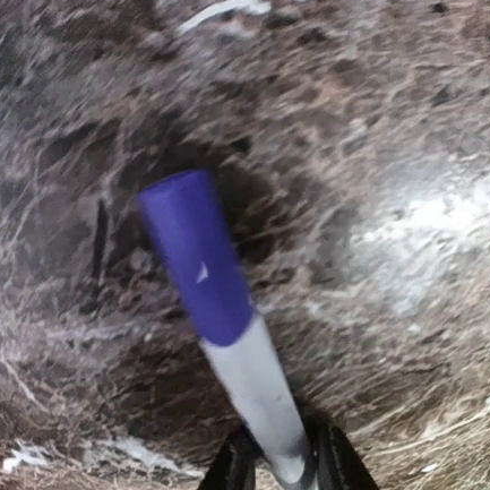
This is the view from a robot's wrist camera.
1. whats the distance gripper tips -> the purple cap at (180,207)
approx. 7.0 centimeters
